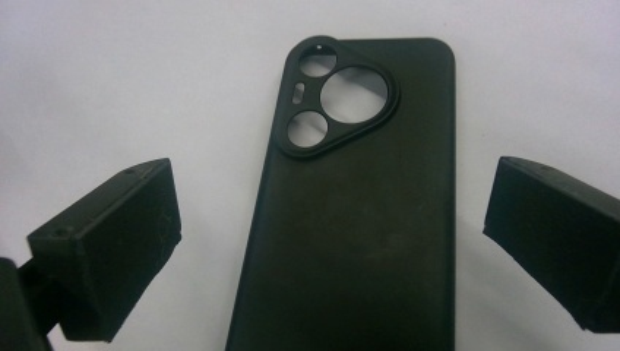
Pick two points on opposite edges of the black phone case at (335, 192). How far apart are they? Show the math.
Real span ≈ 7.5 cm
Endpoints: (259, 192), (454, 194)
Span in pixels = sqrt((454 - 259)^2 + (194 - 192)^2) = 195 px
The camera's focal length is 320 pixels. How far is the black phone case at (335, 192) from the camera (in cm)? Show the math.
Depth = focal length * real span / span in pixels = 320 * 7.5 / 195 = 12.3 cm
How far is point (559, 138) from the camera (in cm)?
12.5
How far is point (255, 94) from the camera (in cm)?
16.2
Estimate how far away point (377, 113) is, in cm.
13.2
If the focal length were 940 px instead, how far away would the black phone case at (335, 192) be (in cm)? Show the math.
Depth = focal length * real span / span in pixels = 940 * 7.5 / 195 = 36.2 cm
